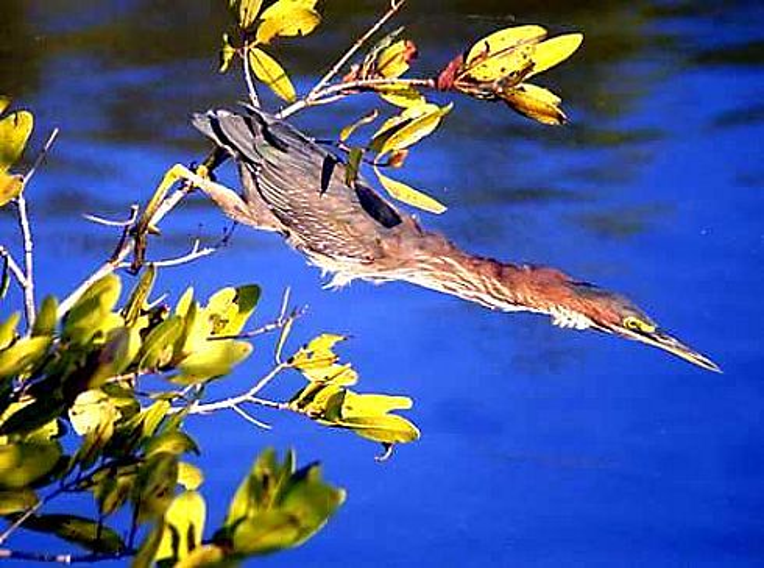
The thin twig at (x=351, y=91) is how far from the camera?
1.691 meters
